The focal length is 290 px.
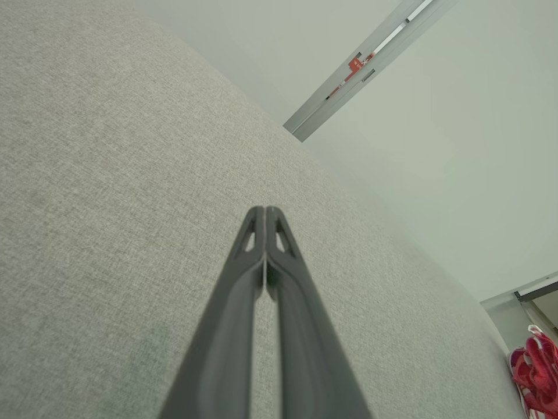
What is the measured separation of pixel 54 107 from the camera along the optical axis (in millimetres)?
170

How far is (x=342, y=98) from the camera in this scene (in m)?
0.70

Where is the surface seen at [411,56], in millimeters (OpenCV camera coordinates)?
(293, -337, 629)

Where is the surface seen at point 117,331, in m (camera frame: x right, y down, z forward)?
(-0.080, 0.061, 0.135)

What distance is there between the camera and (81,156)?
16.6 cm

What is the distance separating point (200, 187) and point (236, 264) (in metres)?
0.16

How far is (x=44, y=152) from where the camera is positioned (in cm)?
15.1

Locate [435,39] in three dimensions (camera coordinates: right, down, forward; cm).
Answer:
(33.2, -36.2, 60.4)

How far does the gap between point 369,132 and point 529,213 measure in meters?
0.55

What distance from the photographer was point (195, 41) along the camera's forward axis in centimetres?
63.7

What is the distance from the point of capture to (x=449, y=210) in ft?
2.88

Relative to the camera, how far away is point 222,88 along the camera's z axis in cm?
35.3

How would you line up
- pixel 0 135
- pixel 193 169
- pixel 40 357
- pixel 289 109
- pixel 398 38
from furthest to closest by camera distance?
1. pixel 289 109
2. pixel 398 38
3. pixel 193 169
4. pixel 0 135
5. pixel 40 357

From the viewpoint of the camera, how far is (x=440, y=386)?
30.5cm

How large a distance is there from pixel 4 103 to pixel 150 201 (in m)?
0.10

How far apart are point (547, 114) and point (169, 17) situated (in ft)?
2.99

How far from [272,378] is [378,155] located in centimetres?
71.1

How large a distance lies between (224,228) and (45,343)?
0.12 meters

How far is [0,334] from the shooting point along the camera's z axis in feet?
0.34

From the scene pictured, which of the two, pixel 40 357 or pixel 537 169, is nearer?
pixel 40 357

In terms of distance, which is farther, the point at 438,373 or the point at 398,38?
the point at 398,38

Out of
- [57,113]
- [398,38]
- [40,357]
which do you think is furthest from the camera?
[398,38]

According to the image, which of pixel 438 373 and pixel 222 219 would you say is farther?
pixel 438 373
